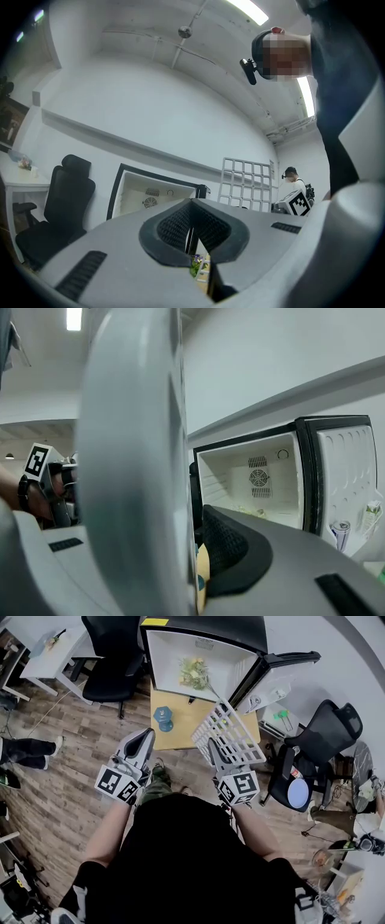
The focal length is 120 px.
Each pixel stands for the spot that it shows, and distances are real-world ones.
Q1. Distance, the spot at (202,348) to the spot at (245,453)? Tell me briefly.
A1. approx 1320 millimetres

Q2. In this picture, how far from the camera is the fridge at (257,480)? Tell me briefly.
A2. Estimated at 535 millimetres.

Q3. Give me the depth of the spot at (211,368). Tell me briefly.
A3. Roughly 973 millimetres.

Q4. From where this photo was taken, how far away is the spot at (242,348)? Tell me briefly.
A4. I'd say 676 millimetres.

